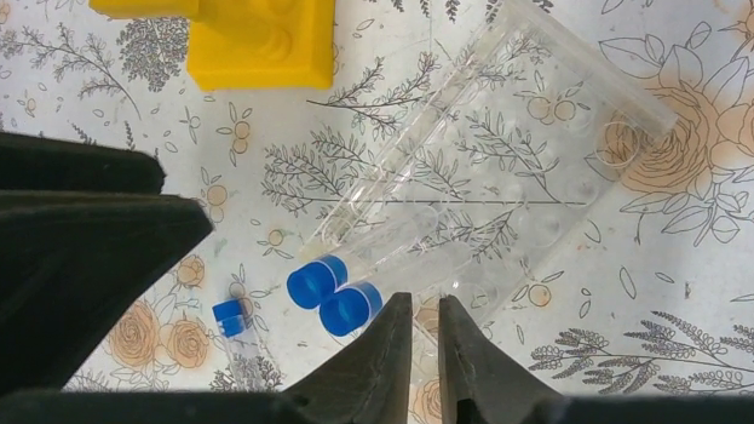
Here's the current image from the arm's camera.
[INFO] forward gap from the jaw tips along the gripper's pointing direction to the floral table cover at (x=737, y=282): 1.2 inches.
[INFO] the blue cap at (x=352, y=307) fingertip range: 0.8 inches.
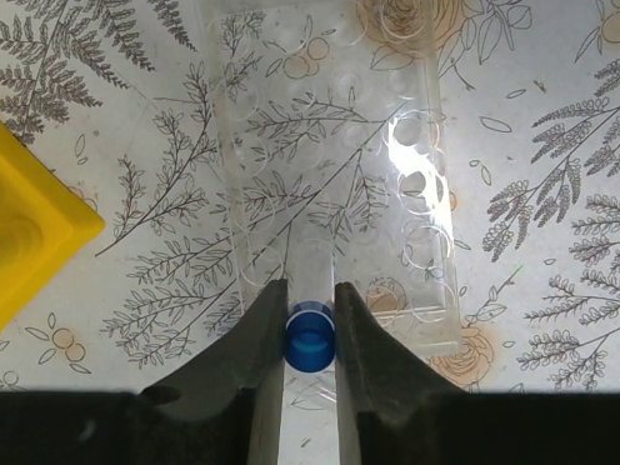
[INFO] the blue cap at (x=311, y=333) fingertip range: 0.8 inches.
